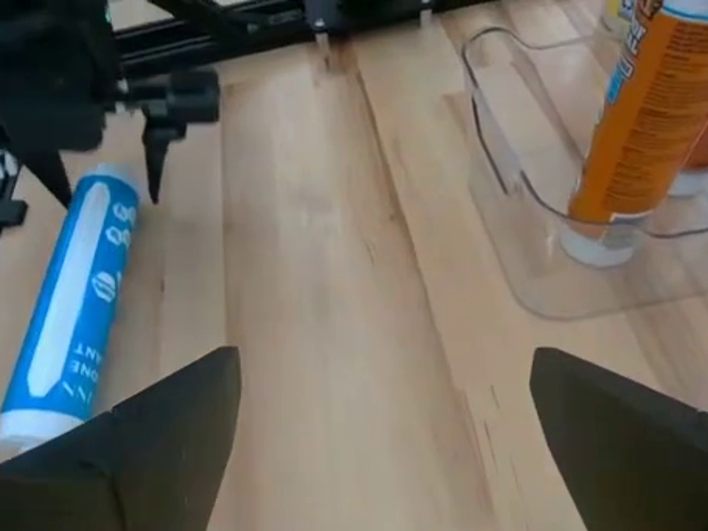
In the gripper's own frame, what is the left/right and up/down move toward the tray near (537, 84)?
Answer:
Right: 16.1 cm and up: 6.4 cm.
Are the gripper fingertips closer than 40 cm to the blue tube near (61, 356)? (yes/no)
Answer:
Yes.
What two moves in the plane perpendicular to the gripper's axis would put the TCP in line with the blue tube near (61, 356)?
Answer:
Left: 18.0 cm and down: 9.1 cm.
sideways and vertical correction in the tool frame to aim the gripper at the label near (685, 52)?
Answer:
Right: 13.3 cm and up: 7.3 cm.
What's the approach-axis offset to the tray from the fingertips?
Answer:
37.9 cm.
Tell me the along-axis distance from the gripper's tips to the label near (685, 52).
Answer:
13.4 cm.
